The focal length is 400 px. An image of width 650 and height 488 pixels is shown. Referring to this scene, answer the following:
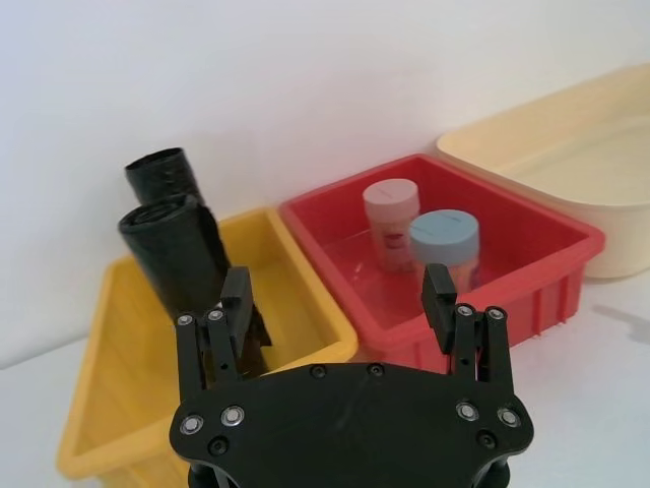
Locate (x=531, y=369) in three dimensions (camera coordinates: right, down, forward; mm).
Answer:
(157, 94, 300)

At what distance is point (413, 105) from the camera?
1.524ft

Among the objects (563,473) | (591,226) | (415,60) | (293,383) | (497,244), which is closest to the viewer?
(293,383)

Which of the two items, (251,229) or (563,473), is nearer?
(563,473)

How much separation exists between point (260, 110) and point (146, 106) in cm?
10.3

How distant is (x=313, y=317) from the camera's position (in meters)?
0.356

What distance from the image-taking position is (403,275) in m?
0.413

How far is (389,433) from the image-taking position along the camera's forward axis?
9.8 centimetres

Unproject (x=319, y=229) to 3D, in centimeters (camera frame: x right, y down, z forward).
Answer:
(-0.5, -1.8, 45.7)

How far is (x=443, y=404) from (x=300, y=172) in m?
0.354

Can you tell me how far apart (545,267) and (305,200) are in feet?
0.802

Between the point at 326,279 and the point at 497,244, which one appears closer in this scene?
the point at 326,279

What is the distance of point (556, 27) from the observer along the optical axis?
512mm

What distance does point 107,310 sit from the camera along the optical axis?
0.361 metres

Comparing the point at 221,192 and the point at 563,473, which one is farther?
the point at 221,192

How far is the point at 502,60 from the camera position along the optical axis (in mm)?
496

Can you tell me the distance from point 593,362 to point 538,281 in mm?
82

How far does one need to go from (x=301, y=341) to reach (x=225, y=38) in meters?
0.281

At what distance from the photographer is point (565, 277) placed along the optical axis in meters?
0.297

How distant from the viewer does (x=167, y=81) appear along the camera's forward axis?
1.148ft

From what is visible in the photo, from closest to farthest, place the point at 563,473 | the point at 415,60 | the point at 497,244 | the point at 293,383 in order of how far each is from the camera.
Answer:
the point at 293,383
the point at 563,473
the point at 497,244
the point at 415,60

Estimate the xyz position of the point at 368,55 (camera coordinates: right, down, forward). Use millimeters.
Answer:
(46, -200, 420)

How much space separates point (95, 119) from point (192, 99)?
0.083m
